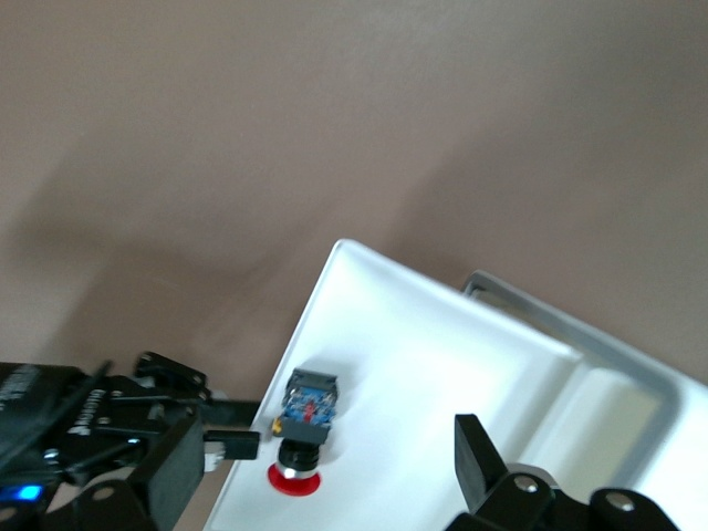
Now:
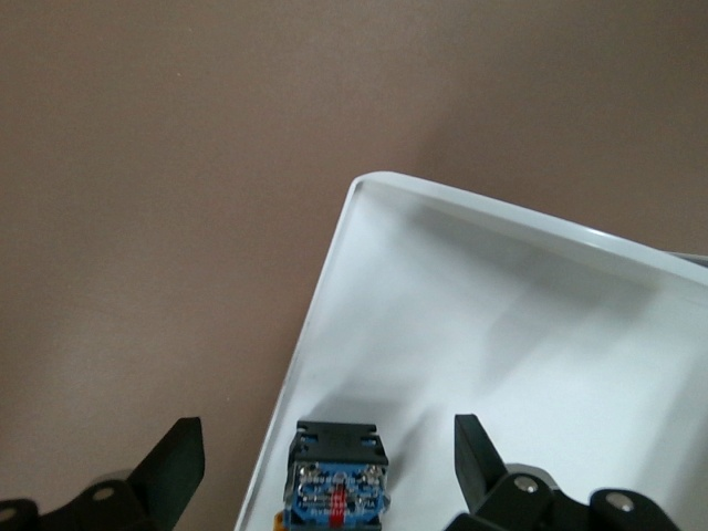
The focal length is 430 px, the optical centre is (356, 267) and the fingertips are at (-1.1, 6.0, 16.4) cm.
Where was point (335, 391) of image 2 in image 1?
[316, 354]
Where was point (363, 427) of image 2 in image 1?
[330, 376]
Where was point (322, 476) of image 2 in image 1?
[303, 394]
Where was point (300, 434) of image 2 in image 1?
[294, 374]
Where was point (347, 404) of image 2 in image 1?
[322, 362]
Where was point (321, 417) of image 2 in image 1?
[307, 368]
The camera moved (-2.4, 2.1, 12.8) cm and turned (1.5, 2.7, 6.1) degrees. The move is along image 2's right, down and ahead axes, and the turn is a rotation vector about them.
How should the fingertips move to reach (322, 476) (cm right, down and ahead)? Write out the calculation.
Same point in image 1: (303, 394)
Lens distortion: small
Corrected for the turn = (303, 394) rotated by (-1.5, -2.7, -6.1) degrees = (296, 413)
Shift in y = 413 - 476 = -63 px
Pixels from centre = 413 - 267 = 146 px
Depth = (focal length * move down - pixels from centre * move ahead) / shift = (430 * 2.1 - 146 * 12.8) / (-63) = (903 - 1868.8) / (-63) = -965.8 / (-63) = 15.3 cm
Right of the camera = (x - centre x) * depth / focal length = (322 - 356) * 15.3 / 430 = -1.2 cm
Down from the camera = (y - centre y) * depth / focal length = (476 - 267) * 15.3 / 430 = 7.4 cm
From the fingertips = (right, down, depth) - fingertips = (-1.2, 7.4, 15.3) - (-1.1, 6.0, 16.4) = (-0.1, 1.4, -1.1) cm
Would the fingertips close on that exact spot? maybe
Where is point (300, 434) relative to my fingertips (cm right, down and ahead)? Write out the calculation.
Same point in image 1: (294, 374)
Lens distortion: small
Corrected for the turn = (294, 374) rotated by (-1.5, -2.7, -6.1) degrees = (285, 394)
Shift in y = 394 - 434 = -40 px
Pixels from centre = 394 - 267 = 127 px
Depth = (focal length * move down - pixels from centre * move ahead) / shift = (430 * 2.1 - 127 * 12.8) / (-40) = (903 - 1625.6) / (-40) = -722.6 / (-40) = 18.1 cm
Right of the camera = (x - centre x) * depth / focal length = (300 - 356) * 18.1 / 430 = -2.4 cm
Down from the camera = (y - centre y) * depth / focal length = (434 - 267) * 18.1 / 430 = 7.0 cm
From the fingertips = (right, down, depth) - fingertips = (-2.4, 7.0, 18.1) - (-1.1, 6.0, 16.4) = (-1.3, 1.0, 1.7) cm
Would the fingertips close on that exact spot? no
